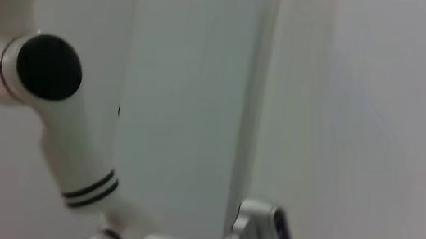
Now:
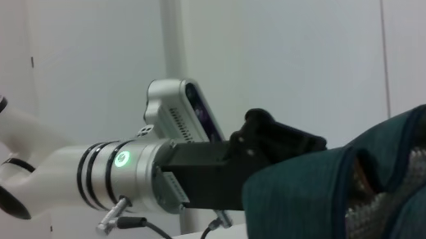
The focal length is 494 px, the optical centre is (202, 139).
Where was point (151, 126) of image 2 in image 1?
[237, 238]
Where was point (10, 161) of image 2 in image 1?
[106, 231]
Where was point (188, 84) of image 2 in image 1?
[277, 211]
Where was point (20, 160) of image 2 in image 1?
[115, 232]
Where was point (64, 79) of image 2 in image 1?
[139, 133]
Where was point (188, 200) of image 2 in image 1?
out of view
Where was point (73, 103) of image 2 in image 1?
[141, 157]
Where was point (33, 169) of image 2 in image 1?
out of view
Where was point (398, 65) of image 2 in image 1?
out of view
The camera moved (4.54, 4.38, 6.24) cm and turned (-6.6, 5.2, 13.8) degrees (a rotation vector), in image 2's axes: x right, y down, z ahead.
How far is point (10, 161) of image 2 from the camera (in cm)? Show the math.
In image 1: (106, 231)
Lens distortion: small
Without the rotation = (106, 231) rotated by (6.6, -5.2, -13.8) degrees = (79, 200)
Shift in x = 79 − 10 = 69 px
Pixels from centre = 79 − 202 = -123 px
Depth = (focal length × move right − pixels from centre × move ahead) / shift = (494 × 4.54 − (-123) × 6.24) / 69 = (2242.76 − (-767.52)) / 69 = 3010.28 / 69 = 43.6 cm
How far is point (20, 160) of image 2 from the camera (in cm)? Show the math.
In image 1: (115, 232)
Lens distortion: small
Without the rotation = (115, 232) rotated by (6.6, -5.2, -13.8) degrees = (88, 199)
Shift in x = 88 − 20 = 68 px
Pixels from centre = 88 − 202 = -114 px
Depth = (focal length × move right − pixels from centre × move ahead) / shift = (494 × 4.54 − (-114) × 6.24) / 68 = (2242.76 − (-711.36)) / 68 = 2954.12 / 68 = 43.4 cm
